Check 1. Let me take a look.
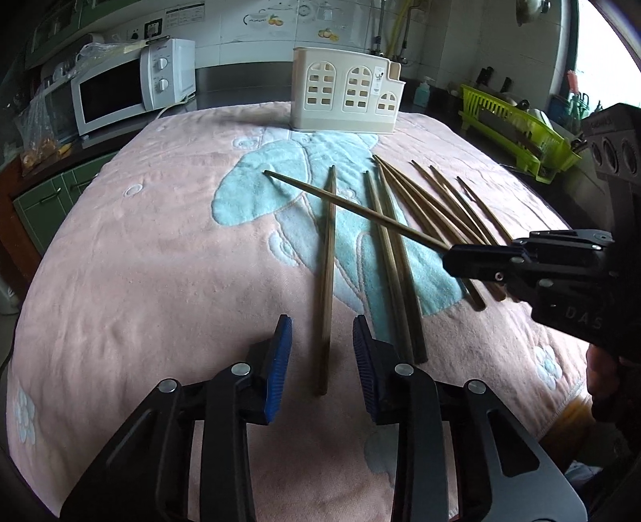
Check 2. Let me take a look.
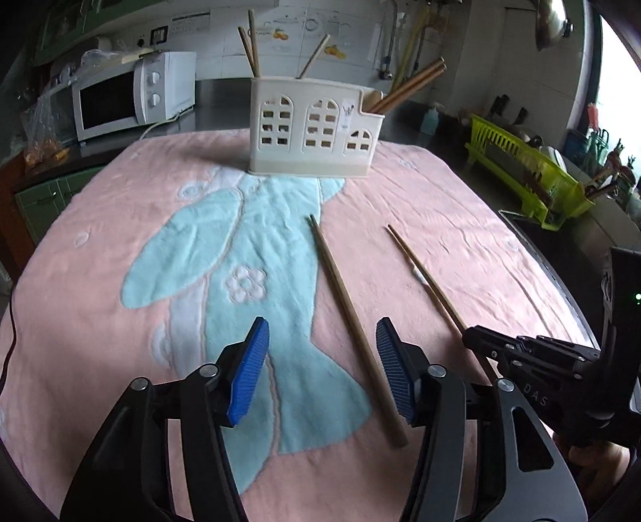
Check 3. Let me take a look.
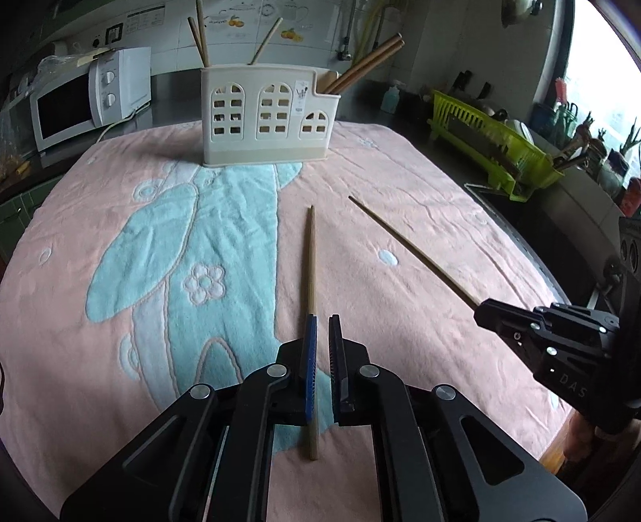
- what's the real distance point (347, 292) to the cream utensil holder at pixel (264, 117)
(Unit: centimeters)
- They're about 24.7 centimetres apart.
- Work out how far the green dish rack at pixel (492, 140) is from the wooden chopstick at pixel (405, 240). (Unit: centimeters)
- That's roughly 55.5 centimetres.
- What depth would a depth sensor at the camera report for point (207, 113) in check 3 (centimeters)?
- About 25.2 centimetres from the camera.
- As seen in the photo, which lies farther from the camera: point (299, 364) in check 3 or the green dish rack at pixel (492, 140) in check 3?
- The farther one is the green dish rack at pixel (492, 140) in check 3.
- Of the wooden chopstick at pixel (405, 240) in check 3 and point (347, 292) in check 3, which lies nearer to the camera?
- Point (347, 292) in check 3 is in front.
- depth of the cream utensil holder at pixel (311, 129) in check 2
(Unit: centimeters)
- 30.4 centimetres from the camera.
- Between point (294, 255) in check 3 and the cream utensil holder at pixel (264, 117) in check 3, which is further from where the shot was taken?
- Farther: the cream utensil holder at pixel (264, 117) in check 3
